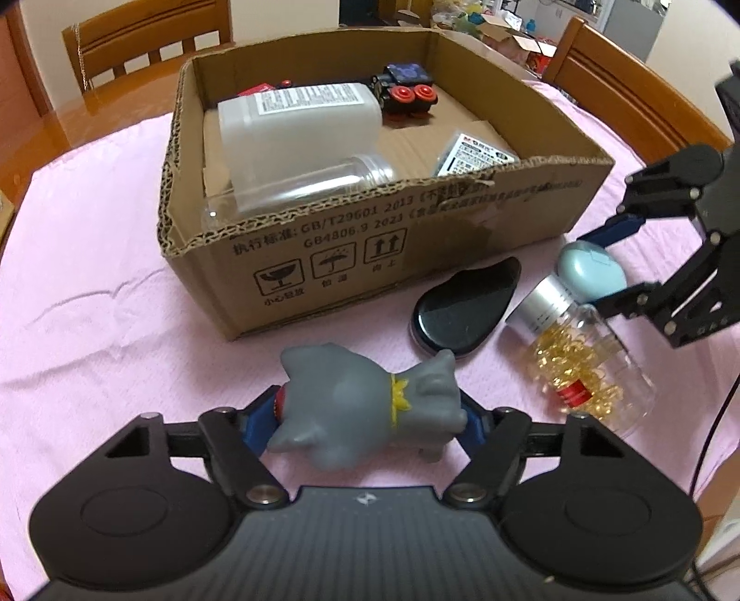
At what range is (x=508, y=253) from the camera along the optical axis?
211mm

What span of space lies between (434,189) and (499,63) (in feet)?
1.615

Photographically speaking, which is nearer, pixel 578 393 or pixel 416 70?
pixel 578 393

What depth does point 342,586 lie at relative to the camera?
36 millimetres

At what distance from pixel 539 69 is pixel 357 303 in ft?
11.373

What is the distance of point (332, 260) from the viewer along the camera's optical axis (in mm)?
145

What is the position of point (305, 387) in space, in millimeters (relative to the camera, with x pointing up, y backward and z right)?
(-28, -125, -22)

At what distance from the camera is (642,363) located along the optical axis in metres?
0.182

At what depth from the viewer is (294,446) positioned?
0.368ft

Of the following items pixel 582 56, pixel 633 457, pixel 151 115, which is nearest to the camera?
pixel 633 457

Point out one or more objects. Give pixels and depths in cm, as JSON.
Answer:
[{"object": "grey toy", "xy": [366, 407], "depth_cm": 11.9}, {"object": "box", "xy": [398, 241], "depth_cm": 15.2}]

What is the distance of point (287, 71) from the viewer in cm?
26.4

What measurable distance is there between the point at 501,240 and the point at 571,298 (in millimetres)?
55

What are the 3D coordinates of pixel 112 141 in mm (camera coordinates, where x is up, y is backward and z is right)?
(178, -257, -267)

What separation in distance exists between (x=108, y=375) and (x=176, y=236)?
10.8cm

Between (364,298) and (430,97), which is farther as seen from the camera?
(430,97)

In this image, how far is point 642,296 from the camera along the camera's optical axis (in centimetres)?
14.9

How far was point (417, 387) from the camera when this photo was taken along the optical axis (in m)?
0.127
